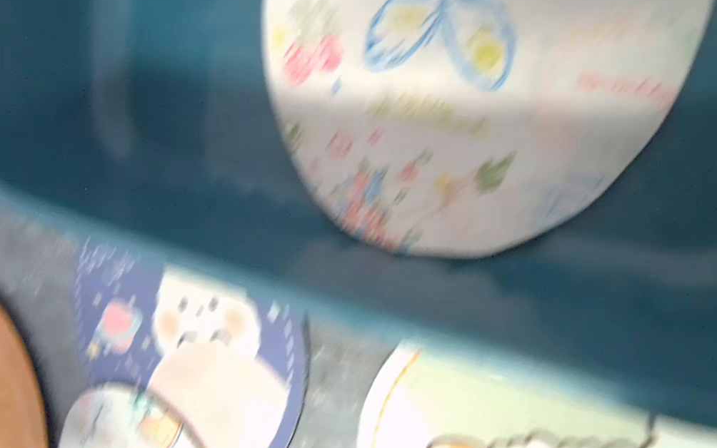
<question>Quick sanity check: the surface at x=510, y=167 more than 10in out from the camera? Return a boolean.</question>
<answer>False</answer>
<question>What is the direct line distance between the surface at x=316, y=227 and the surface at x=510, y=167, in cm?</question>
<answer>Around 8.6cm</answer>
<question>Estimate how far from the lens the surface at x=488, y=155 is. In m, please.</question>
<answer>Around 0.186m</answer>
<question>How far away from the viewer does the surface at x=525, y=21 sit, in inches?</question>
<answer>Around 7.0in</answer>
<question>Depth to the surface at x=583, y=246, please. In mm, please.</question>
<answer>Around 171mm</answer>
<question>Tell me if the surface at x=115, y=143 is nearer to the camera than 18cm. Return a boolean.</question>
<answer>False</answer>
